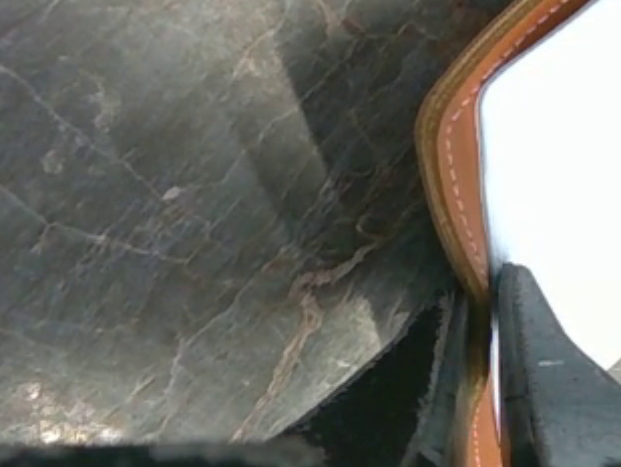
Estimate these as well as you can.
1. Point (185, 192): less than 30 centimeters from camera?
Yep
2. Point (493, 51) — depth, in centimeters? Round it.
13 centimeters
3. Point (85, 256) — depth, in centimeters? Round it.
12 centimeters
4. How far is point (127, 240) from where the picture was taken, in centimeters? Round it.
12 centimeters
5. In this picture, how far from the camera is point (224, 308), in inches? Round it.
5 inches
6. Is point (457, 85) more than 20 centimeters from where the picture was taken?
Nope
